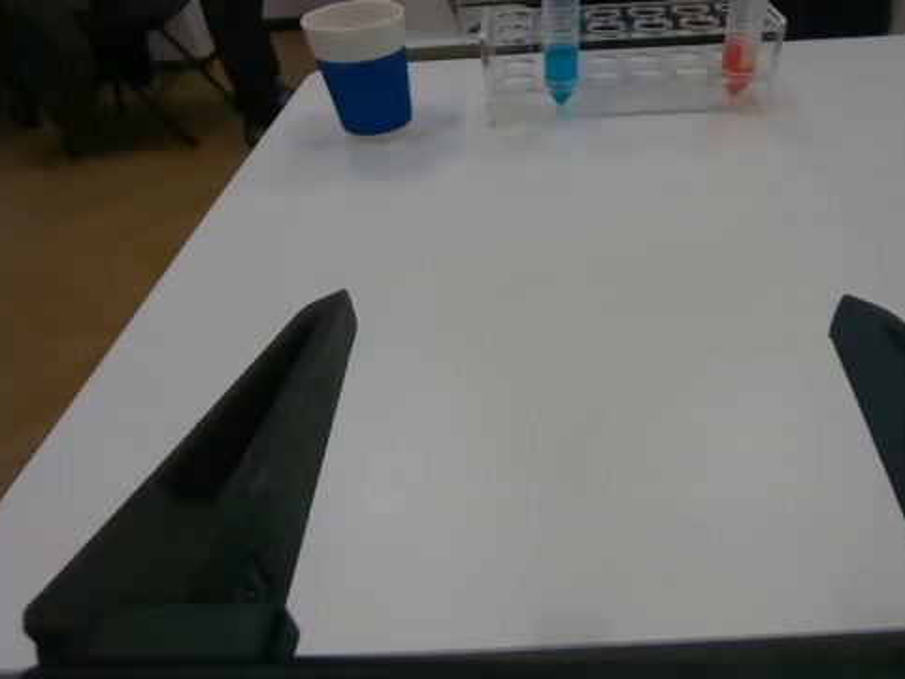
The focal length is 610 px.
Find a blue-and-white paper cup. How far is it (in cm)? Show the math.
Pixel: (353, 29)
Endpoints: (323, 72), (405, 66)
Size in the image = √((405 - 323)² + (72 - 66)²) = 82 px
Actual size ≈ 6.2 cm
Depth = focal length · actual size / size in the image = 610 · 6.2 / 82 = 46.1 cm
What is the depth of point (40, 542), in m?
0.248
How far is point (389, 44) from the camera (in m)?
0.454
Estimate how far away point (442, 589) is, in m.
0.227
